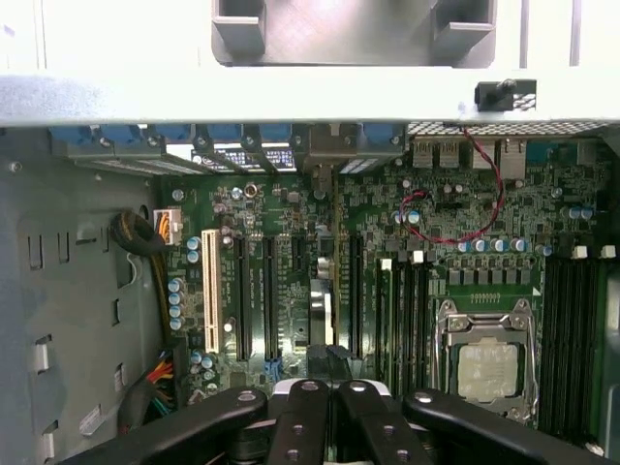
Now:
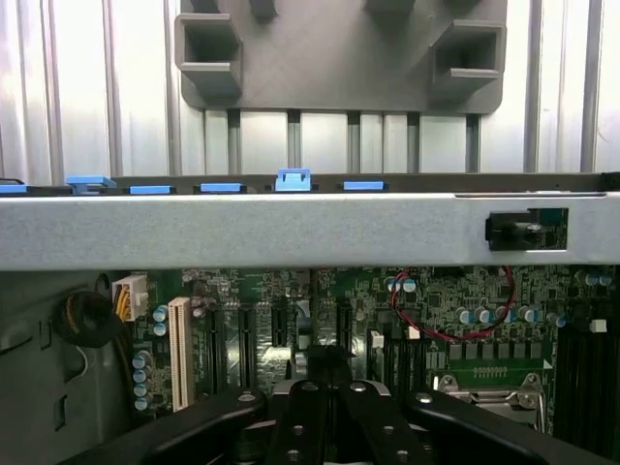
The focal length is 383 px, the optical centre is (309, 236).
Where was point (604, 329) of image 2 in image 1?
[584, 255]
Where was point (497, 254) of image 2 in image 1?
[484, 114]
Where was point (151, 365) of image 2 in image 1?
[184, 291]
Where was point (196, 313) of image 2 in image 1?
[225, 240]
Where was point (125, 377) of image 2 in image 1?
[161, 301]
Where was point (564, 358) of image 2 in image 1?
[550, 284]
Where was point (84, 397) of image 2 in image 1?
[131, 307]
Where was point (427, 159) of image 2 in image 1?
hidden
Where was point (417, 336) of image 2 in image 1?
[420, 260]
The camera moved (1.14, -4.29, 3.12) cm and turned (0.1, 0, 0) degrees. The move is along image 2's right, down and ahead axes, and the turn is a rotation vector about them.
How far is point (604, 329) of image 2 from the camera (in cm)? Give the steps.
In image 1: (584, 255)
Lens distortion: small
Without the rotation = (584, 255) rotated by (-0.1, 0, 0) degrees = (584, 256)
Parallax in y = 256 - 329 = -73 px
Pixels from centre = 256 - 236 = 20 px
Depth = (focal length × move down - pixels from centre × move ahead) / parallax = (383 × (-4.29) - 20 × 3.12) / (-73) = (-1643.07 - 62.4) / (-73) = -1705.47 / (-73) = 23.4 cm
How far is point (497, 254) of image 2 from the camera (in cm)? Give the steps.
In image 1: (484, 114)
Lens distortion: small
Without the rotation = (484, 114) rotated by (-0.1, 0, 0) degrees = (484, 115)
Parallax in y = 115 - 254 = -139 px
Pixels from centre = 115 - 236 = -121 px
Depth = (focal length × move down - pixels from centre × move ahead) / parallax = (383 × (-4.29) - (-121) × 3.12) / (-139) = (-1643.07 - (-377.52)) / (-139) = -1265.55 / (-139) = 9.1 cm
